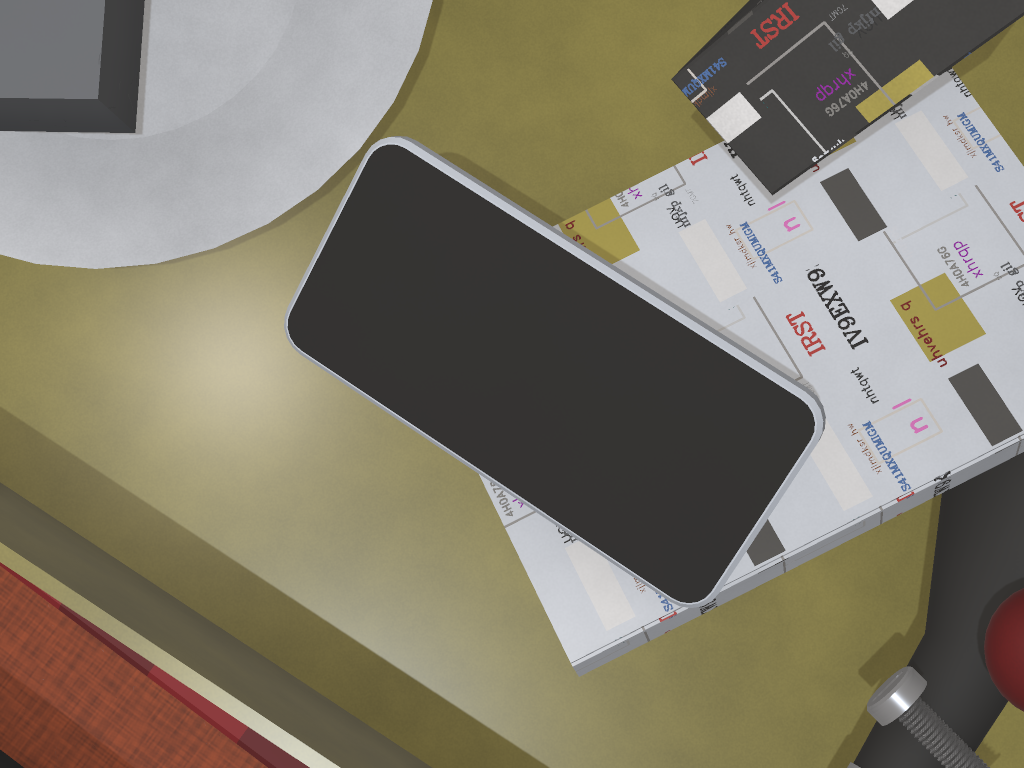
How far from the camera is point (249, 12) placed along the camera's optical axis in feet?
1.873

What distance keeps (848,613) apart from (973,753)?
2.97 inches

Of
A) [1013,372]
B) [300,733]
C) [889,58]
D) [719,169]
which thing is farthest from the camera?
[719,169]

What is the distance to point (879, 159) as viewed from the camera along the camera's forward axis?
1.695ft

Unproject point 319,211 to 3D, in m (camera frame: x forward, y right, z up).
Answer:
(0.567, -0.067, 0.060)

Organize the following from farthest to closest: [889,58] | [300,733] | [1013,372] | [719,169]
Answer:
[719,169], [1013,372], [300,733], [889,58]

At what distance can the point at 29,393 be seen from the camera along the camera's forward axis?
0.558m

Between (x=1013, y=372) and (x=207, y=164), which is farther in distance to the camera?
(x=207, y=164)

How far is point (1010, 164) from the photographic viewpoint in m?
0.508

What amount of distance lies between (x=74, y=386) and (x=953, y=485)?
29.1 cm

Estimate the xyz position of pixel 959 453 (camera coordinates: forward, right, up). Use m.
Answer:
(0.475, 0.130, -0.020)

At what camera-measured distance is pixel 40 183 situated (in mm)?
555

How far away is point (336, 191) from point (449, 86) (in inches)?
2.13

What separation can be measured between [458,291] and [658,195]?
0.299 ft

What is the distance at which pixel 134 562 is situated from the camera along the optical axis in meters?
0.552

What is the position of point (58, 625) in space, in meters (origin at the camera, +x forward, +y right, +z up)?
(1.438, -0.398, -0.212)

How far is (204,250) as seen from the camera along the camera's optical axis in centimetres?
54.3

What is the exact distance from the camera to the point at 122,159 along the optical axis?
22.09 inches

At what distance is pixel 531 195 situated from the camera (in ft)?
1.865

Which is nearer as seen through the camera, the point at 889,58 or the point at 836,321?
the point at 889,58

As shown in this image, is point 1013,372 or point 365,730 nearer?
point 1013,372

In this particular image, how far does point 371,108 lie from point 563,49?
7.4cm

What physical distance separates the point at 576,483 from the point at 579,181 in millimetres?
141
